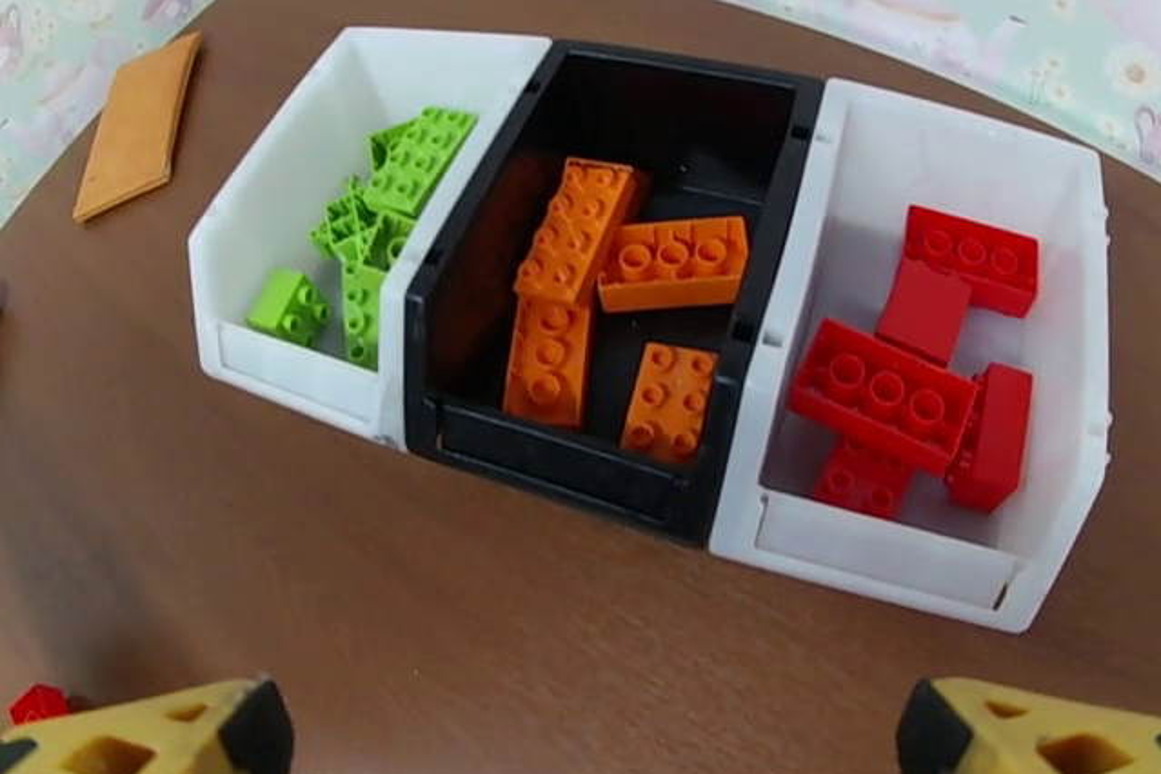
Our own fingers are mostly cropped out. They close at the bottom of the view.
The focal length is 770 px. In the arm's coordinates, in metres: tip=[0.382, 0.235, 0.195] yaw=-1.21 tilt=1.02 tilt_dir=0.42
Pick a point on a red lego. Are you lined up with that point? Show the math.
Red lego: at (878, 395)
Where the gripper would land, going straight down: (671, 751)
Gap right in the image ~ 0.079 m
Gap up in the image ~ 0.118 m
Image right, in the arm's axes = (cos(yaw), sin(yaw)) = (cos(-1.21), sin(-1.21)) = (0.353, -0.936)
Image up, in the arm's axes = (-sin(yaw), cos(yaw)) = (0.936, 0.353)
Move = gap right * image right + gap up * image up = 0.079 * (0.353, -0.936) + 0.118 * (0.936, 0.353) = (0.138, -0.032) m
New position = tip + move = (0.382, 0.235) + (0.138, -0.032) = (0.520, 0.203) m
Distance to move = sqrt(0.138**2 + (-0.032)**2) = 0.142 m
Lined up (within 0.02 m)? 0.142 >= 0.02, so no
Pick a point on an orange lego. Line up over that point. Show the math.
Orange lego: at (667, 264)
Where the gripper would land, going straight down: (671, 751)
Gap right in the image ~ 0.006 m
Gap up in the image ~ 0.193 m
Image right, in the arm's axes = (cos(yaw), sin(yaw)) = (cos(-1.21), sin(-1.21)) = (0.353, -0.936)
Image up, in the arm's axes = (-sin(yaw), cos(yaw)) = (0.936, 0.353)
Move = gap right * image right + gap up * image up = 0.006 * (0.353, -0.936) + 0.193 * (0.936, 0.353) = (0.183, 0.063) m
New position = tip + move = (0.382, 0.235) + (0.183, 0.063) = (0.565, 0.298) m
Distance to move = sqrt(0.183**2 + 0.063**2) = 0.194 m
Lined up before the move (within 0.02 m)? 0.194 >= 0.02, so no
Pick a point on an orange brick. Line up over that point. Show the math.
Orange brick: at (585, 215)
Where the gripper would land, going straight down: (671, 751)
Gap right in the image ~ -0.027 m
Gap up in the image ~ 0.205 m
Image right, in the arm's axes = (cos(yaw), sin(yaw)) = (cos(-1.21), sin(-1.21)) = (0.353, -0.936)
Image up, in the arm's axes = (-sin(yaw), cos(yaw)) = (0.936, 0.353)
Move = gap right * image right + gap up * image up = -0.027 * (0.353, -0.936) + 0.205 * (0.936, 0.353) = (0.182, 0.098) m
New position = tip + move = (0.382, 0.235) + (0.182, 0.098) = (0.564, 0.333) m
Distance to move = sqrt(0.182**2 + 0.098**2) = 0.207 m
Lined up before the move (within 0.02 m)? 0.207 >= 0.02, so no
